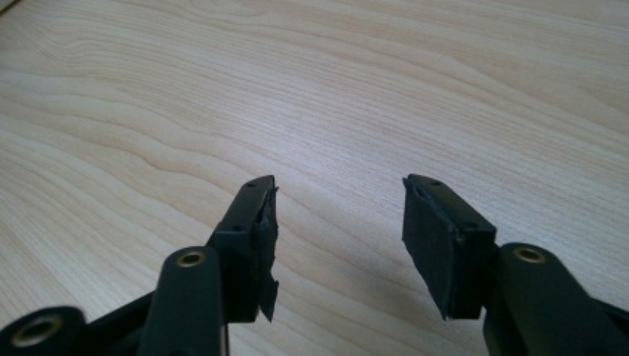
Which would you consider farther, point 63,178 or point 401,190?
point 63,178

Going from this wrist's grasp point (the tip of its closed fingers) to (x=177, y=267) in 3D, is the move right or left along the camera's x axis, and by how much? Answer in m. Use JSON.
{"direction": "left", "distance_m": 0.036}

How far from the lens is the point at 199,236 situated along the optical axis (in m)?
0.150

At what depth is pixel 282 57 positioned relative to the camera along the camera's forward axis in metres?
0.198

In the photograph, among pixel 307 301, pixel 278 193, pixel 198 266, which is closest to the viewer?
pixel 198 266

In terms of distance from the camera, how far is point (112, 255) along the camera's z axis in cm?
15.4

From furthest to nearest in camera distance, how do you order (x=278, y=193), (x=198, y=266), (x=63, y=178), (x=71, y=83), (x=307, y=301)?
(x=71, y=83) → (x=63, y=178) → (x=278, y=193) → (x=307, y=301) → (x=198, y=266)

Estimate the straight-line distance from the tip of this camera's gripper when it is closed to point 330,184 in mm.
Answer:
40

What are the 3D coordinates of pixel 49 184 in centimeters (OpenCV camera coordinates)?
(-15.2, 0.4, 18.3)

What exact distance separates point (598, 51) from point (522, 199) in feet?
0.313

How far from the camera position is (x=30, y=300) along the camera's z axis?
0.150 metres

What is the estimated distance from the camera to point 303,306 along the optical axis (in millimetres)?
128

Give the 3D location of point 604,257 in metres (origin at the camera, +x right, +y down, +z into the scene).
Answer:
(0.109, 0.030, 0.120)

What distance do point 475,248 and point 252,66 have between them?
0.171 meters

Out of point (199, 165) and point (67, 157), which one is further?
point (67, 157)

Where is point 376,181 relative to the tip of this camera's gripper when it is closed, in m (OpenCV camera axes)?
(0.020, -0.005, 0.037)

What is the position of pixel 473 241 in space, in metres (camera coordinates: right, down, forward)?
(0.034, 0.013, 0.068)

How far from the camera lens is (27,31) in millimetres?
268

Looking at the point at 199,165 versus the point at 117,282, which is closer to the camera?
the point at 117,282

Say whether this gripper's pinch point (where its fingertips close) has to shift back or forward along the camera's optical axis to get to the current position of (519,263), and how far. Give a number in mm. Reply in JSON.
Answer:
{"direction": "back", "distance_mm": 48}

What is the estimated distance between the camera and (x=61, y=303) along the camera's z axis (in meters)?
0.146

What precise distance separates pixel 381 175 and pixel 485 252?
0.272 feet

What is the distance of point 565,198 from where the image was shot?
0.434 ft

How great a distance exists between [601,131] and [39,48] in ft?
1.219

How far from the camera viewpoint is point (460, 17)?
188 mm

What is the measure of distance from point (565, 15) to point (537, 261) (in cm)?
17.9

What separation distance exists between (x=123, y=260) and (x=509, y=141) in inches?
7.42
